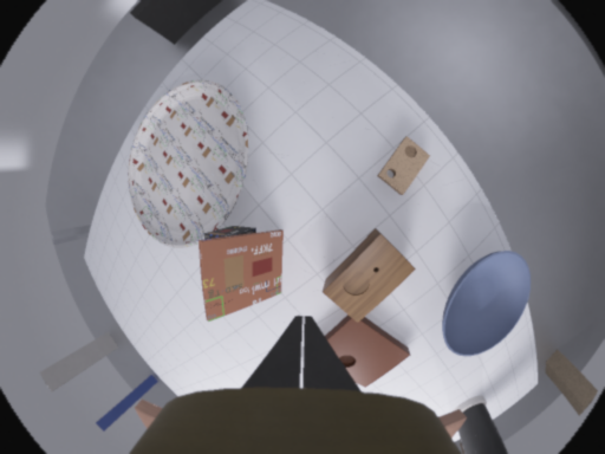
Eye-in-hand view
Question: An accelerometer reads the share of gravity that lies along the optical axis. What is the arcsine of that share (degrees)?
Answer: 76 deg

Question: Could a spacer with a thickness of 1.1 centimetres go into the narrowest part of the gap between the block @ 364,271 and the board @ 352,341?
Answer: no

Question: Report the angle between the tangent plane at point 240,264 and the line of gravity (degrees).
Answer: 27 deg

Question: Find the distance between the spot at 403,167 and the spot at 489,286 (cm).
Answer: 22.4 centimetres

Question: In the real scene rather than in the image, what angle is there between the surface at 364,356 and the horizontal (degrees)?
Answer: 0 deg

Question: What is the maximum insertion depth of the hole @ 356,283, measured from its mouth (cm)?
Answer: 0.3 centimetres

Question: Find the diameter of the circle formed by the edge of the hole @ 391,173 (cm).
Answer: 1.1 centimetres

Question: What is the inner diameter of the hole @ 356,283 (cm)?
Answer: 2.9 centimetres

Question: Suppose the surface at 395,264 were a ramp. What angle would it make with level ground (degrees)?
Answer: 0 deg

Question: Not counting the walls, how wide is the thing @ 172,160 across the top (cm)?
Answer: 25.5 centimetres

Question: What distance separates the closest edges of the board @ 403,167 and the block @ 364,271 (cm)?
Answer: 5.1 centimetres

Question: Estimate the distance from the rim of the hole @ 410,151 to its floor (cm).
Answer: 0.7 centimetres

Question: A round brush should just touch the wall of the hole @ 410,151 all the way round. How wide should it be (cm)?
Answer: 1.5 centimetres

